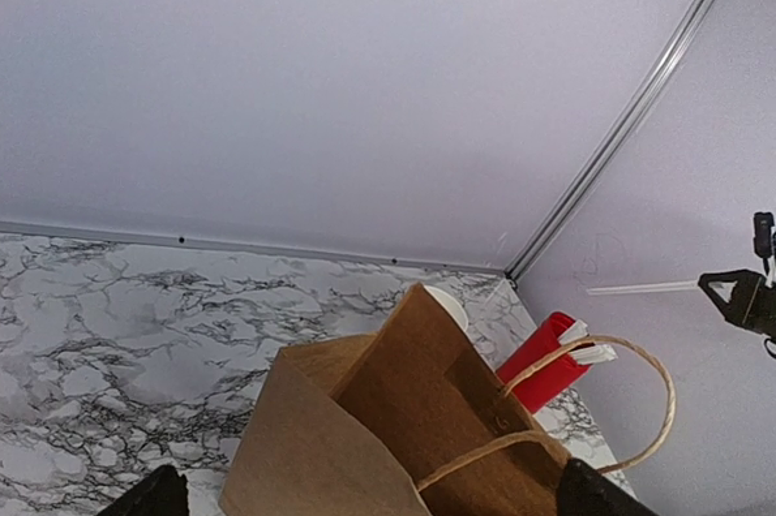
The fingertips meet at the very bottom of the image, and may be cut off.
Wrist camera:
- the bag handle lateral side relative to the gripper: Right
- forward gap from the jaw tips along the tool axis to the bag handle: 0.140 meters
